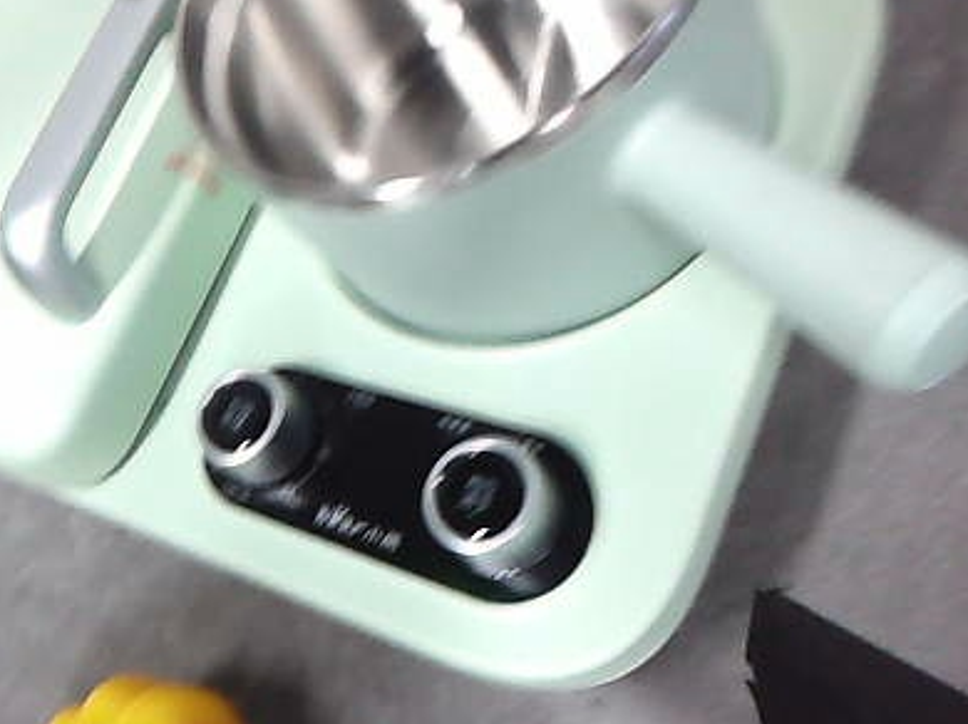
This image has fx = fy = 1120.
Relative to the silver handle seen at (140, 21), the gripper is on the right.
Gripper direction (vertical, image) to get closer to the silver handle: up.
